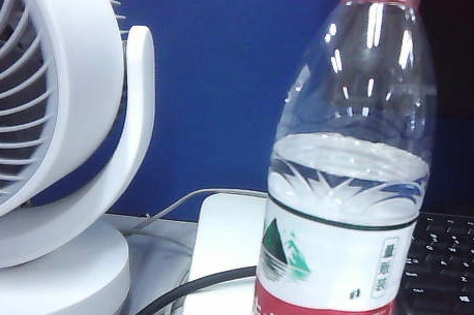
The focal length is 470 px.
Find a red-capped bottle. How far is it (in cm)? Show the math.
Pixel: (352, 157)
Edge pixels: (269, 200), (414, 220)
Apparent span = sqrt((414 - 269)^2 + (220 - 200)^2) = 146 px
True span ≈ 5.6 cm
Distance = focal length * true span / apparent span = 470 * 5.6 / 146 = 18.0 cm
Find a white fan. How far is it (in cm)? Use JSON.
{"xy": [13, 48], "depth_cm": 24.7}
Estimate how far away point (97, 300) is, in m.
0.325
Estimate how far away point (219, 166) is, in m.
0.526
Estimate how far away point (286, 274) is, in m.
0.187
